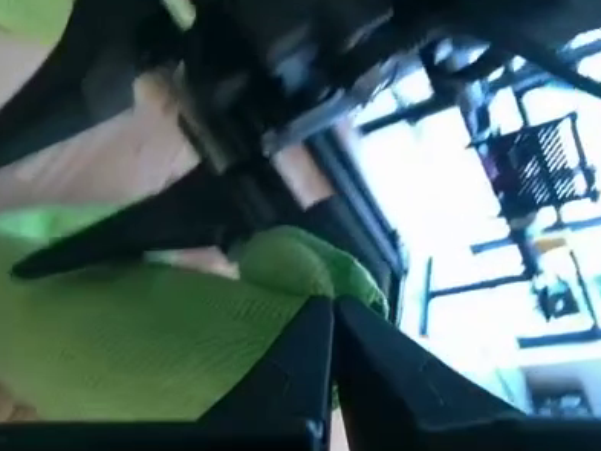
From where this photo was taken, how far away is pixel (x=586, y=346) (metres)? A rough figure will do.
4.34
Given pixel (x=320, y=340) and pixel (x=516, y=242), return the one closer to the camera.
pixel (x=320, y=340)
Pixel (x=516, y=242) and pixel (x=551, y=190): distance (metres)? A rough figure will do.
0.49
